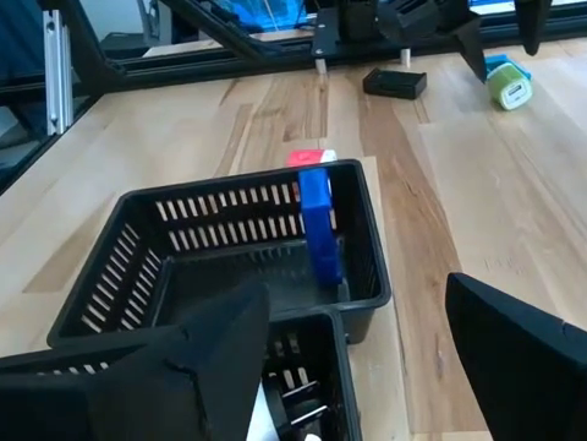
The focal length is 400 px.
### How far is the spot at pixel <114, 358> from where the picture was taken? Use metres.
0.173 metres

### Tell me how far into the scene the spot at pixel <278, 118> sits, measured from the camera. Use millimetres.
424 millimetres

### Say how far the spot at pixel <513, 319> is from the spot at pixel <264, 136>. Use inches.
13.7 inches

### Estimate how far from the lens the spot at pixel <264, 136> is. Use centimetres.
39.9 centimetres

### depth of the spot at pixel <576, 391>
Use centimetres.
5.6 centimetres

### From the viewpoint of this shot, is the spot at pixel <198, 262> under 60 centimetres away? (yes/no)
yes

